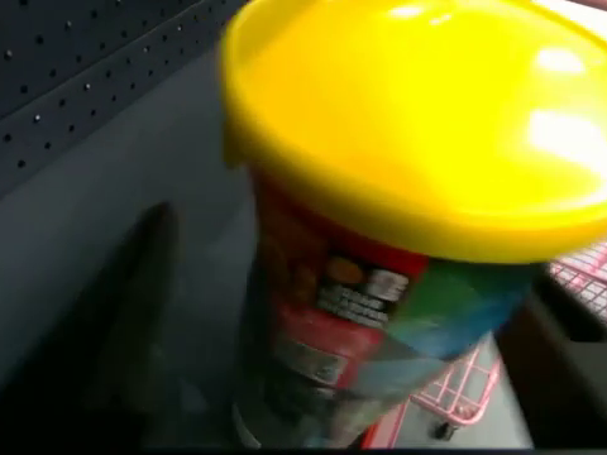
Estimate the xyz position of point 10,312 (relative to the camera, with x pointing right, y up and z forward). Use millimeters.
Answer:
(-175, -51, 236)

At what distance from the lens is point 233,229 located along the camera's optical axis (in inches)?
11.69

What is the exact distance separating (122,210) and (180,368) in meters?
0.128

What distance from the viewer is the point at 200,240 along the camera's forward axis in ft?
0.940

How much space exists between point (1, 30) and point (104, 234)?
143 mm

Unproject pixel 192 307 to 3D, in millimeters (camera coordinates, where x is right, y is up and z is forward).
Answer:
(-69, -51, 254)

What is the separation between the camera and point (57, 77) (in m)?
0.299

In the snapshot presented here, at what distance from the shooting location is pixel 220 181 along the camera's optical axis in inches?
12.83

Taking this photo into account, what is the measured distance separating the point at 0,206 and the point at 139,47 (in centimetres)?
18.2

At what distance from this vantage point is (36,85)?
284 mm

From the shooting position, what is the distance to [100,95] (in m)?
0.342

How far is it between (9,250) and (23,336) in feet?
0.218

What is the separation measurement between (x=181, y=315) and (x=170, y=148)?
0.517ft

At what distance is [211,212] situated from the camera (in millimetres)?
304

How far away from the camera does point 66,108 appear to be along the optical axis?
314mm

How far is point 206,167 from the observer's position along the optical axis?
0.334 metres

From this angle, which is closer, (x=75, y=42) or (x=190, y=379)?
(x=190, y=379)

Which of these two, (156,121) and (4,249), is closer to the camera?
(4,249)

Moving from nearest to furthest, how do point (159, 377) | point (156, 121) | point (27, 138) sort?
1. point (159, 377)
2. point (27, 138)
3. point (156, 121)

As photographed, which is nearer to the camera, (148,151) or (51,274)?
(51,274)

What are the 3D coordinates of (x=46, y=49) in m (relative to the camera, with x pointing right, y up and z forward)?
(-0.182, 0.126, 0.284)

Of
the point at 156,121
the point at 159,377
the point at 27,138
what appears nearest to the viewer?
the point at 159,377

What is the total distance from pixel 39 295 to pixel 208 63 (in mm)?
295
